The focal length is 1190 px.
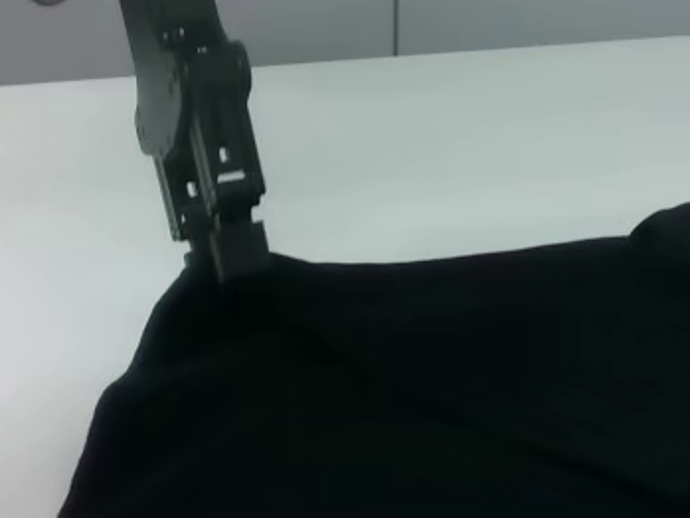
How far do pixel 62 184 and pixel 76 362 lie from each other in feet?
0.57

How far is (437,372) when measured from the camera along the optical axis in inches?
16.97

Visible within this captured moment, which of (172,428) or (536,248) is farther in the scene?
(536,248)

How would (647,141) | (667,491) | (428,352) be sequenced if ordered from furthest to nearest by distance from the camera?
1. (647,141)
2. (428,352)
3. (667,491)

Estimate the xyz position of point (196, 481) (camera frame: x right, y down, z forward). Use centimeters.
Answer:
(-4.6, 6.9, 38.0)

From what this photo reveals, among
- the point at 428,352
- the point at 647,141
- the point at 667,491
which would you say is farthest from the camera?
the point at 647,141

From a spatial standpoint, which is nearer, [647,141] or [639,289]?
[639,289]

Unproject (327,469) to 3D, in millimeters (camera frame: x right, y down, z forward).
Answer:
(-6, 67, 384)

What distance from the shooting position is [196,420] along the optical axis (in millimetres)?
409

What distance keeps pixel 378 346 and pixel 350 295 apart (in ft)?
0.12

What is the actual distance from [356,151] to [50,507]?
30.9cm

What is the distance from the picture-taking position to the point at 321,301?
47.3 cm

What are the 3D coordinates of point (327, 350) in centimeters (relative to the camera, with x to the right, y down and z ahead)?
(-0.7, 3.4, 44.5)

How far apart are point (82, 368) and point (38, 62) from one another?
49.7 centimetres

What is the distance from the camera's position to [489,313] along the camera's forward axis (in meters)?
0.47

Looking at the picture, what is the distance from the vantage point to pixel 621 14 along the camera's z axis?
2.883 feet

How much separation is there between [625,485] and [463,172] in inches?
10.49

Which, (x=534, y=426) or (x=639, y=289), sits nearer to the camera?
(x=534, y=426)

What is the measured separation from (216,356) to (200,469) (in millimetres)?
64

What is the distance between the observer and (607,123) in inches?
26.56

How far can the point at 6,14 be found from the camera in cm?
88.4

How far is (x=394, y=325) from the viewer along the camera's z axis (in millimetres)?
458

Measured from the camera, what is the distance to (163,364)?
1.437 feet
